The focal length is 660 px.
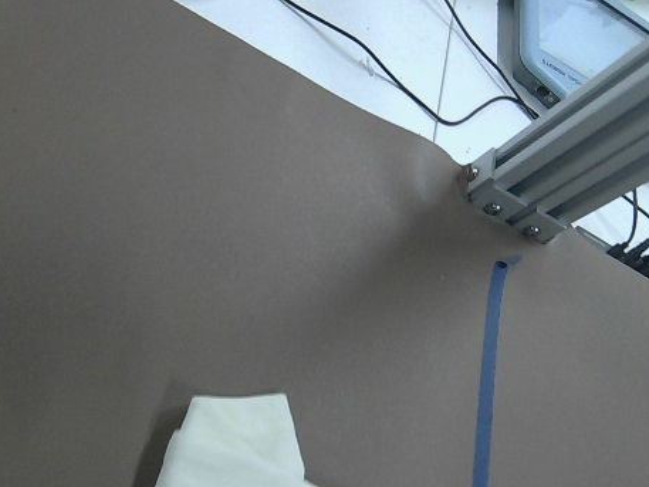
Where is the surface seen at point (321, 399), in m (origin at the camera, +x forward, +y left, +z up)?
(0.308, 0.001, -0.074)

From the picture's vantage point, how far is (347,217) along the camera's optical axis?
0.366 metres

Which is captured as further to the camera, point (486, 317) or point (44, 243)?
point (486, 317)

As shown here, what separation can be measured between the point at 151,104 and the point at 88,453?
0.566 feet

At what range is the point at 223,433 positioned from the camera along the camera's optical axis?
27.4 centimetres

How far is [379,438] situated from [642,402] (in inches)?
8.23

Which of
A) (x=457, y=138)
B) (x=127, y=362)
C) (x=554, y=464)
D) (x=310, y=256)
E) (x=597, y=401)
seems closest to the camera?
(x=127, y=362)

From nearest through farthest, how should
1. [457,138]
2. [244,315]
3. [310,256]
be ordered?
[244,315] → [310,256] → [457,138]

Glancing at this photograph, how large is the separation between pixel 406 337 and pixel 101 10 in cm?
23.2

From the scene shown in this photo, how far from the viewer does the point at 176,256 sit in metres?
0.301

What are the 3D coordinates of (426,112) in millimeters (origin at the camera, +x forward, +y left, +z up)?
(614, -93, 119)

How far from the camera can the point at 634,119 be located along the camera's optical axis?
0.345m

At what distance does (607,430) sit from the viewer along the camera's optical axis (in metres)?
0.399

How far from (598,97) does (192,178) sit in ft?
0.712

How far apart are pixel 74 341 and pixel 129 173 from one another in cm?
8.6

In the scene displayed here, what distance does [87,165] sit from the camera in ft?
0.978

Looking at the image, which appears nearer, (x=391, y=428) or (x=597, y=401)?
(x=391, y=428)

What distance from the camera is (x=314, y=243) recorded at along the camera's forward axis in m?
0.346

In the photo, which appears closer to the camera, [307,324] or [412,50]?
[307,324]

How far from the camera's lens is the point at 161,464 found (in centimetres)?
25.8

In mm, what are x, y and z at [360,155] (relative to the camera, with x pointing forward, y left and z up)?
(391, -21, 51)

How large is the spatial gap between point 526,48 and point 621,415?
43.0 cm

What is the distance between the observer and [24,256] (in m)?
0.266
